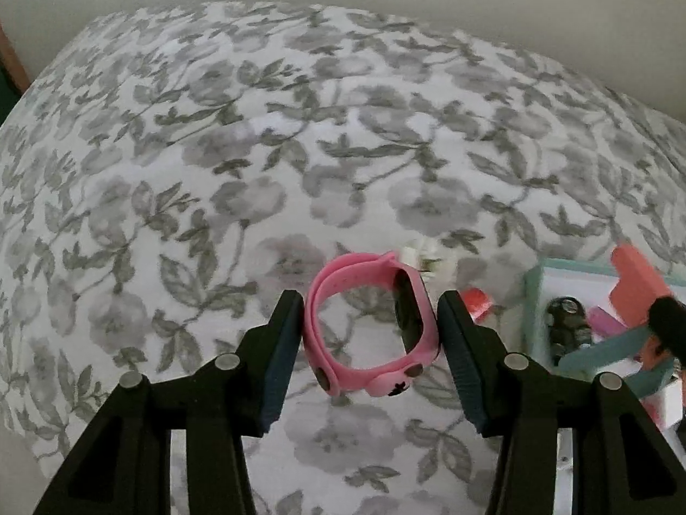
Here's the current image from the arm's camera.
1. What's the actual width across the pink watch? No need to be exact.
5 cm
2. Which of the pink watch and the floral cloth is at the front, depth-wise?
the pink watch
